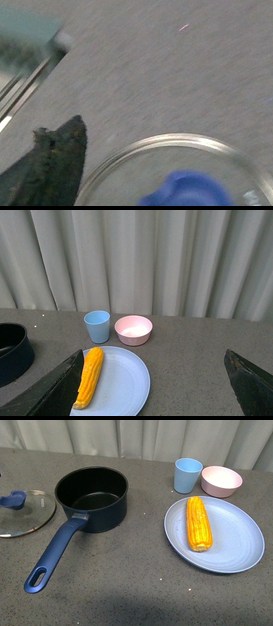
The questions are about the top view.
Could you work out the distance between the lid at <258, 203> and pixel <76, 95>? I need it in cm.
About 19.4 centimetres
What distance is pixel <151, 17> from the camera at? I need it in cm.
About 43.4 centimetres
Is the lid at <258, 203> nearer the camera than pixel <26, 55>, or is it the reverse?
The lid at <258, 203>
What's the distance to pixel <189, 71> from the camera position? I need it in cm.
About 37.5 centimetres
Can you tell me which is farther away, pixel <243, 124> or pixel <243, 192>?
Pixel <243, 124>
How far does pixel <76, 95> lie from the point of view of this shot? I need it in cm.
About 36.0 centimetres
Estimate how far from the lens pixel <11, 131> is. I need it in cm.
About 33.7 centimetres
